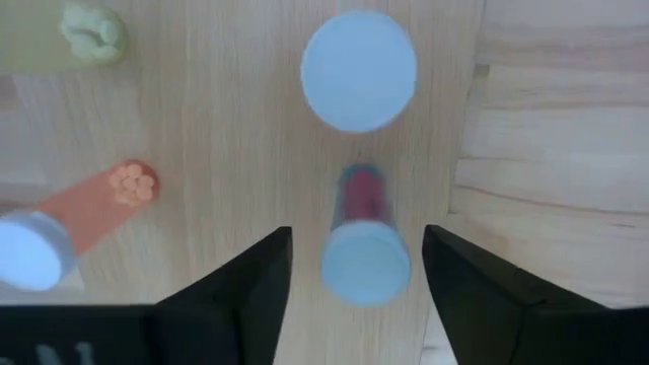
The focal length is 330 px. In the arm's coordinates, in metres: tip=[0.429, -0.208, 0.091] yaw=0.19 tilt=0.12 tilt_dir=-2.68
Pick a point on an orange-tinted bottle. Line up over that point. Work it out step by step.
Orange-tinted bottle: pixel (51, 232)
Where the gripper would land: (361, 238)
Gap right in the image ≈ -0.097 m
Gap up in the image ≈ 0.004 m
Image right, in the arm's axes = (cos(yaw), sin(yaw)) = (cos(0.19), sin(0.19)) = (0.982, 0.189)
Image up, in the arm's axes = (-sin(yaw), cos(yaw)) = (-0.189, 0.982)
Move = gap right × image right + gap up × image up = -0.097 × (0.982, 0.189) + 0.004 × (-0.189, 0.982) = (-0.096, -0.014) m
Goal = tip + move = (0.429, -0.208) + (-0.096, -0.014) = (0.333, -0.222) m
Length of the move = √((-0.096)² + (-0.014)²) = 0.097 m
Lined up before the move (within 0.02 m)? 0.097 ≥ 0.02, so no
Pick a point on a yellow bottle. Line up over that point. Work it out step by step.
Yellow bottle: pixel (62, 34)
Where the gripper would land: (361, 238)
Gap right in the image ≈ -0.121 m
Gap up in the image ≈ 0.063 m
Image right, in the arm's axes = (cos(yaw), sin(yaw)) = (cos(0.19), sin(0.19)) = (0.982, 0.189)
Image up, in the arm's axes = (-sin(yaw), cos(yaw)) = (-0.189, 0.982)
Move = gap right × image right + gap up × image up = -0.121 × (0.982, 0.189) + 0.063 × (-0.189, 0.982) = (-0.131, 0.039) m
Goal = tip + move = (0.429, -0.208) + (-0.131, 0.039) = (0.298, -0.169) m
Length of the move = √((-0.131)² + 0.039²) = 0.137 m
Lined up before the move (within 0.02 m)? 0.137 ≥ 0.02, so no
